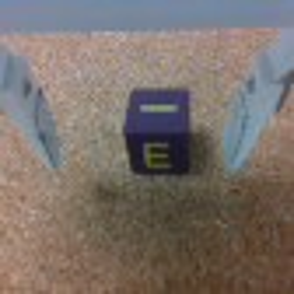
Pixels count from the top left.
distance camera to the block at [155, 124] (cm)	19.5
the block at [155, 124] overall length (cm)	4.8
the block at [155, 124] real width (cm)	3.3
